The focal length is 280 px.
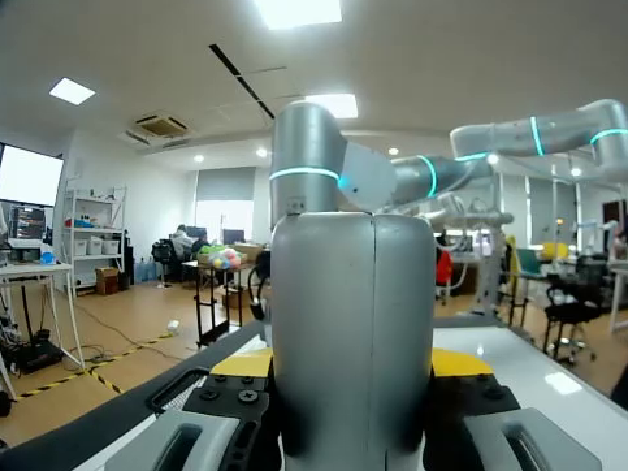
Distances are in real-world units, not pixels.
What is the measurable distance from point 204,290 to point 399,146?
12.668 ft

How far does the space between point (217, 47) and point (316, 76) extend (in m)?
1.062

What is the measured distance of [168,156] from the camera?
474.0cm

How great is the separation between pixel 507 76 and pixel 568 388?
2846 millimetres

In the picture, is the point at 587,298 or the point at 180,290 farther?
the point at 180,290

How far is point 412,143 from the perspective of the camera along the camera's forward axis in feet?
12.956

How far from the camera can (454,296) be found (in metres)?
4.079

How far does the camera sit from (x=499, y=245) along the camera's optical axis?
1757 millimetres

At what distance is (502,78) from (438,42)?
2.858 feet

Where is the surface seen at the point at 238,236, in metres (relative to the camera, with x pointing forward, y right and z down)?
(5.038, -1.418, 0.015)

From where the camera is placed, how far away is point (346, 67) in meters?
2.291

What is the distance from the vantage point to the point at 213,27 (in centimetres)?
164.4

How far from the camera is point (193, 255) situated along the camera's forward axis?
4760 millimetres

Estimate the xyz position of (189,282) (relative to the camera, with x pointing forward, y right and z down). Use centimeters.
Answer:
(479.8, -238.5, 88.4)

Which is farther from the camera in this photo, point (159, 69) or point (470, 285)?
point (470, 285)

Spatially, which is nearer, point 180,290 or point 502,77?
point 502,77

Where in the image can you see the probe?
(350,325)

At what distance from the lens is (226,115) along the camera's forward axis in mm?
3411
